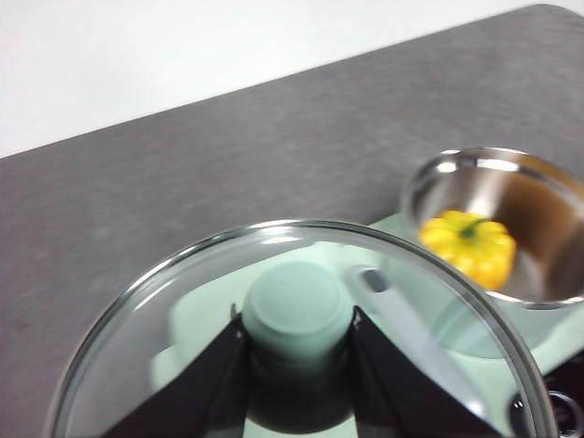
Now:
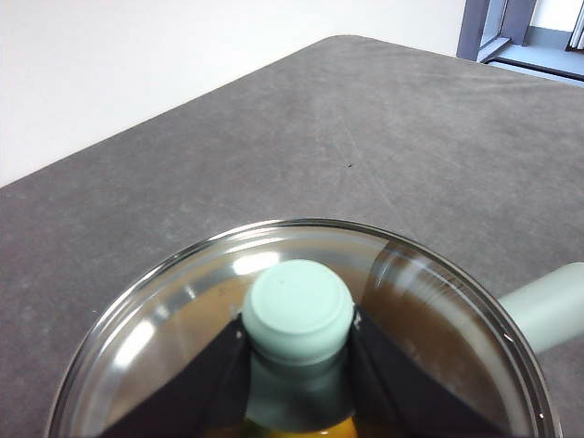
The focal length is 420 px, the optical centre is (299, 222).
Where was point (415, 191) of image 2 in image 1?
[579, 158]
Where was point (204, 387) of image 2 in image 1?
on the gripper
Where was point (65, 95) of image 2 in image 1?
[329, 24]
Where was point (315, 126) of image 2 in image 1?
[506, 86]
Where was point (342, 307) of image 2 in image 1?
moved
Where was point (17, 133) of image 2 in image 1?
[293, 46]
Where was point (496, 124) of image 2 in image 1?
out of view
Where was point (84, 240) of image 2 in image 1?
[329, 132]
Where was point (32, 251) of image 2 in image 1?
[297, 130]
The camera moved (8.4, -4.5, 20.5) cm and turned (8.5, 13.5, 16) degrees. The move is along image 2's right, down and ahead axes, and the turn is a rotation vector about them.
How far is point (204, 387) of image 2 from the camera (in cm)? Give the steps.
Same point in image 1: it moves with the camera, so can't triangulate
Depth: about 8.1 cm
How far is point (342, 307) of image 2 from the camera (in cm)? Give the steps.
Same point in image 1: it moved, so can't triangulate
Depth: about 10.4 cm
